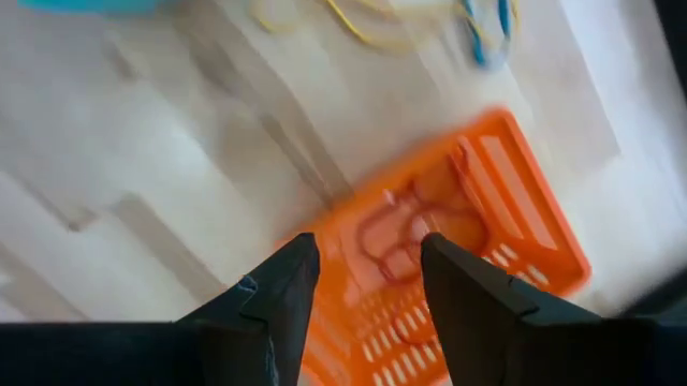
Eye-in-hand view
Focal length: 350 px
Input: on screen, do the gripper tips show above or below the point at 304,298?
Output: above
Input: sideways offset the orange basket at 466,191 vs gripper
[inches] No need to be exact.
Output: right by 3 in
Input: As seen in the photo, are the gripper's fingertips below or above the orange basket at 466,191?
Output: below
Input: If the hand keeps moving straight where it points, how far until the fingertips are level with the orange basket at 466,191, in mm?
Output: 111 mm
